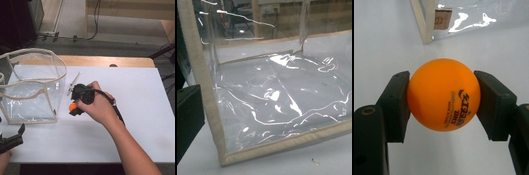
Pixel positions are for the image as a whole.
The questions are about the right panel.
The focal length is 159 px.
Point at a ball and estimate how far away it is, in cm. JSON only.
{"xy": [442, 94], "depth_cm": 8.4}
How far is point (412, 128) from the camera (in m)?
0.20
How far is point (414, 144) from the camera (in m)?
0.20
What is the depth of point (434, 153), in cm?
19.8
